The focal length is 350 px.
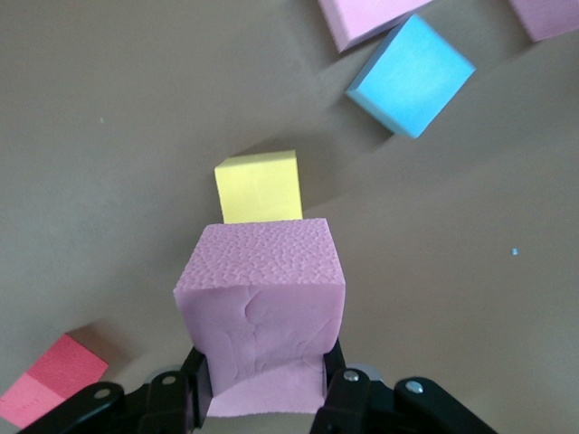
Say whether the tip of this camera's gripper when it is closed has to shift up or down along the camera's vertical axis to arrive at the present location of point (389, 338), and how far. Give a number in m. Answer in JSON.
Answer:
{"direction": "down", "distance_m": 0.071}

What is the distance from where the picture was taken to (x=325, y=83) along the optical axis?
30.3 centimetres

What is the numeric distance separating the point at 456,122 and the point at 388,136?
0.061m

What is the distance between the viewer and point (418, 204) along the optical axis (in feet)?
1.096

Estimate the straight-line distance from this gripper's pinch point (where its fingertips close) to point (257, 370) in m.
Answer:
0.027

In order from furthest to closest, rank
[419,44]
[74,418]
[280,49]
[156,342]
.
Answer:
1. [156,342]
2. [280,49]
3. [419,44]
4. [74,418]

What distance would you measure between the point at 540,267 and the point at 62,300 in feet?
1.636

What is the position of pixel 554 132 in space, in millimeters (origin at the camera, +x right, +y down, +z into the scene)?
(237, -78, 313)

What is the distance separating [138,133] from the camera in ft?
1.036

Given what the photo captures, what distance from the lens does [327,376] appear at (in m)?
0.122

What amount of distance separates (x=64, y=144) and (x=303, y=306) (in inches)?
12.00

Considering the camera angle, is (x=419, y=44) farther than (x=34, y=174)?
No

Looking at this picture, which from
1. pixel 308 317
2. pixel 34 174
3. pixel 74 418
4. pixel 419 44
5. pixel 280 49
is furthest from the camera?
pixel 34 174

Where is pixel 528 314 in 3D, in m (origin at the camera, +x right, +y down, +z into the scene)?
(0.253, 0.102, 0.370)

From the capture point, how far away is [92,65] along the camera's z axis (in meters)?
0.299

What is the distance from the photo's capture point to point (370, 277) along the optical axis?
0.357 metres

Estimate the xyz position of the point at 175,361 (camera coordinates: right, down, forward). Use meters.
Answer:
(-0.131, 0.161, 0.392)

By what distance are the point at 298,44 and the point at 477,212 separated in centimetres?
22.6

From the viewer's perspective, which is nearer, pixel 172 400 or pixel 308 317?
pixel 172 400

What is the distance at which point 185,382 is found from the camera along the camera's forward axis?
0.114 meters

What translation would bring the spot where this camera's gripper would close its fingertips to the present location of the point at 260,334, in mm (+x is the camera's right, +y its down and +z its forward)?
(-1, -16, -33)

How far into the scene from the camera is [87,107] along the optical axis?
1.014 ft

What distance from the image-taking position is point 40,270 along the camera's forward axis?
35.9 cm

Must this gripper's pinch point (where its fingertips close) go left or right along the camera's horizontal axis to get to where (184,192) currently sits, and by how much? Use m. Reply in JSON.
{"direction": "left", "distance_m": 0.091}

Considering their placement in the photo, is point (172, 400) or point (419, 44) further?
point (419, 44)

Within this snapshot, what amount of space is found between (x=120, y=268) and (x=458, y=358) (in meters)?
0.377

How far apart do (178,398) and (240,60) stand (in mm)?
270
